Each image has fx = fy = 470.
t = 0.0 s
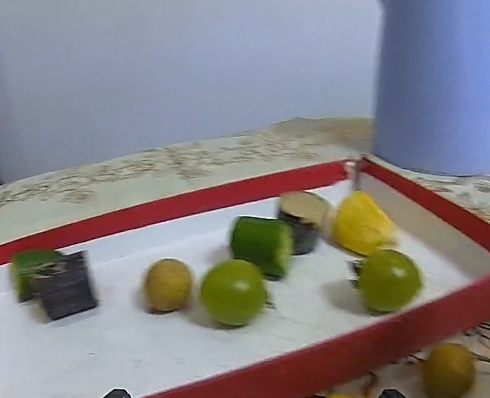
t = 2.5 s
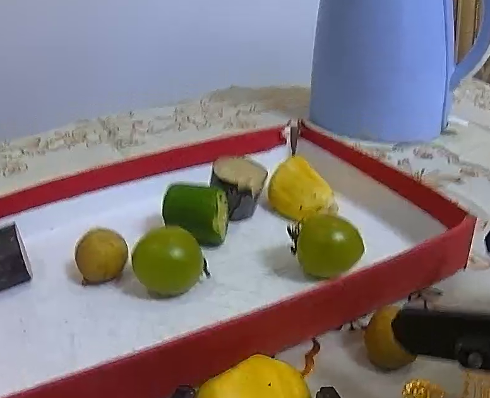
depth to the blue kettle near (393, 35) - 42.6 cm.
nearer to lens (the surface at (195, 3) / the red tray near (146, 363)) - The red tray near (146, 363).
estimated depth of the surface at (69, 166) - 41.4 cm.
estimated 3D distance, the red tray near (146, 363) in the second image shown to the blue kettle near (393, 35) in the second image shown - 38.9 cm.
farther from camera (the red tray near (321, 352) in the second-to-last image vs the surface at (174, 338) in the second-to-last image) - The surface at (174, 338) in the second-to-last image.
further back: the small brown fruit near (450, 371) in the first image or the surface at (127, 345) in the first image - The surface at (127, 345) in the first image.
